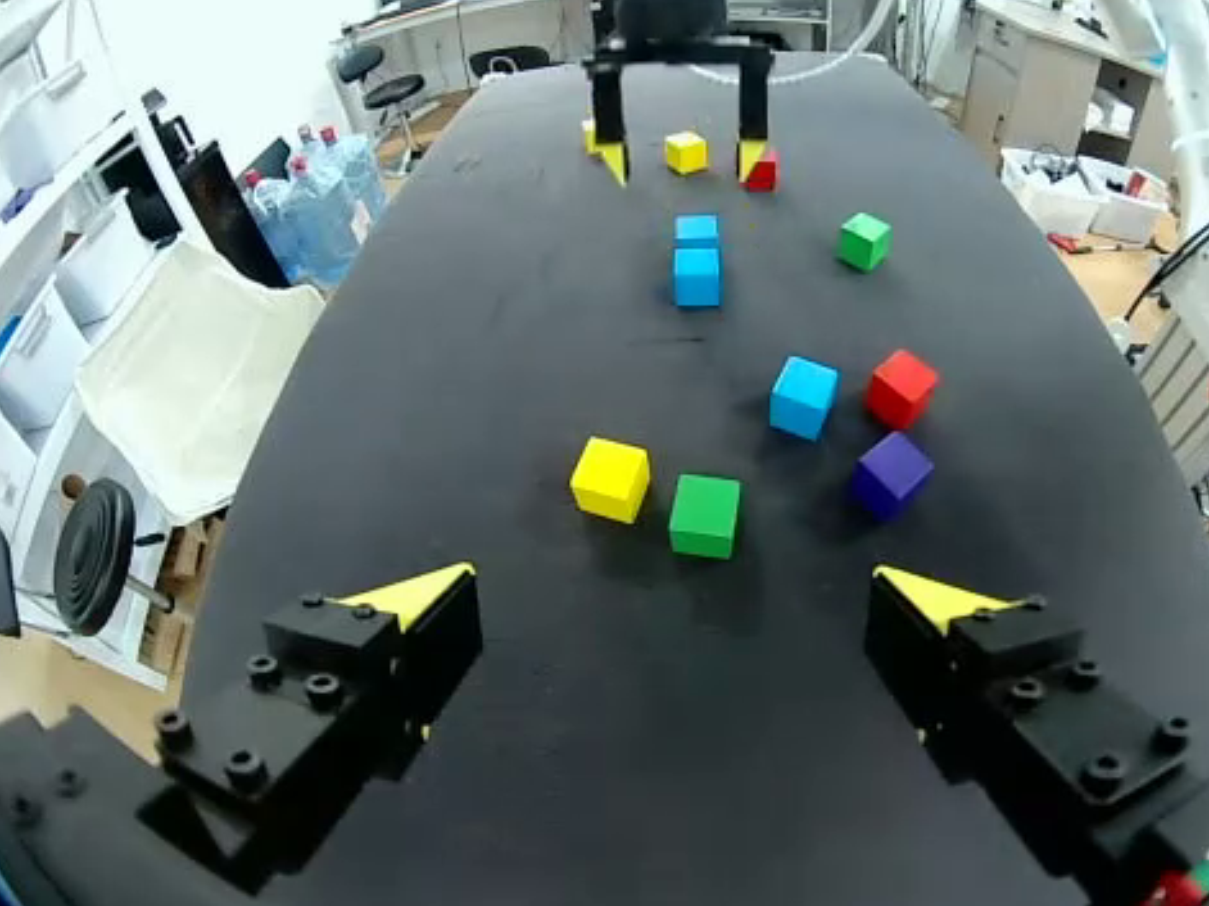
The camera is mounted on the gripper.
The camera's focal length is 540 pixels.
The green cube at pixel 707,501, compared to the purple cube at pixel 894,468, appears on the left side in the image.
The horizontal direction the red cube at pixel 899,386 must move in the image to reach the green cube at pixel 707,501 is left.
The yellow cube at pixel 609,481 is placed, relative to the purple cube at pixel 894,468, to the left in this shot.
